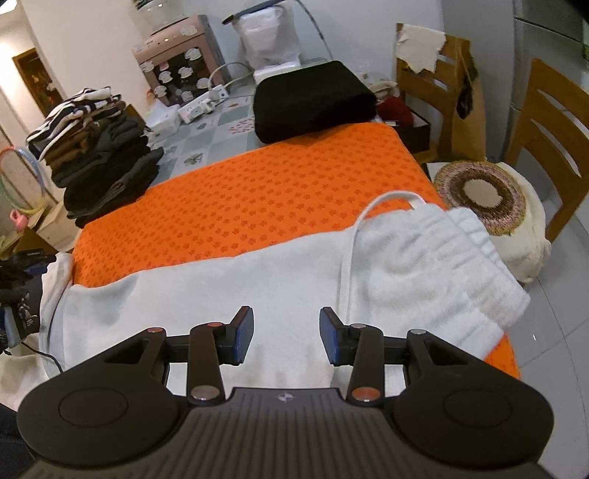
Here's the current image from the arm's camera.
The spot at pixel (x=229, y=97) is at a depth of 86.8 cm.
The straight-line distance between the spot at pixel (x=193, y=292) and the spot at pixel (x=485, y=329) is 31.4 cm.
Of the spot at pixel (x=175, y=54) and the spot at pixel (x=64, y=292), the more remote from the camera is the spot at pixel (x=175, y=54).
